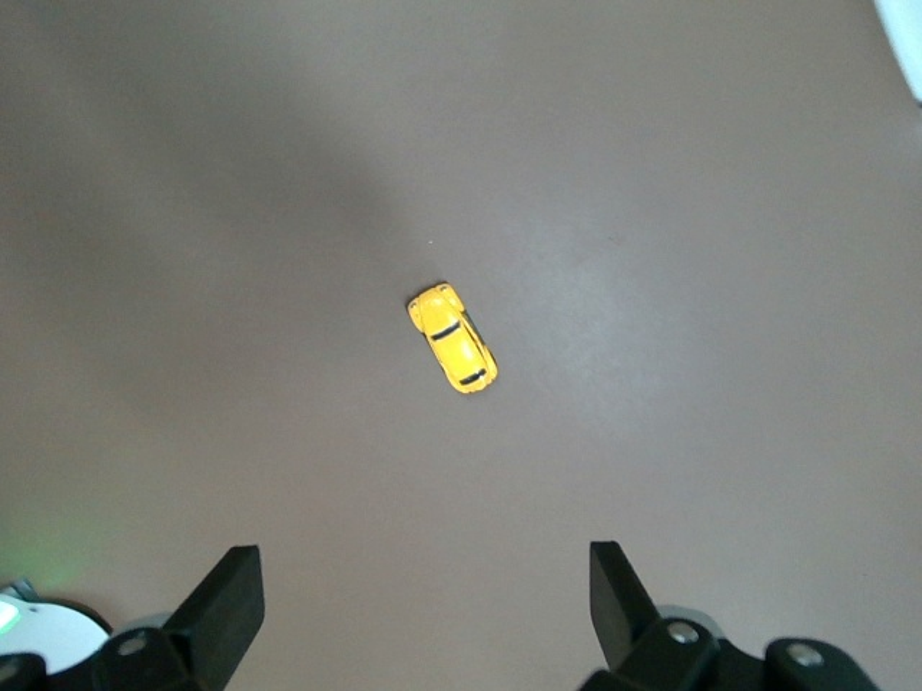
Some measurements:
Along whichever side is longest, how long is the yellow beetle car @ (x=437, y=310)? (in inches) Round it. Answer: About 4 inches
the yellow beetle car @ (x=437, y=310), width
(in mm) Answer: About 41 millimeters
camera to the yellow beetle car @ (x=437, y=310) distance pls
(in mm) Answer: About 487 millimeters
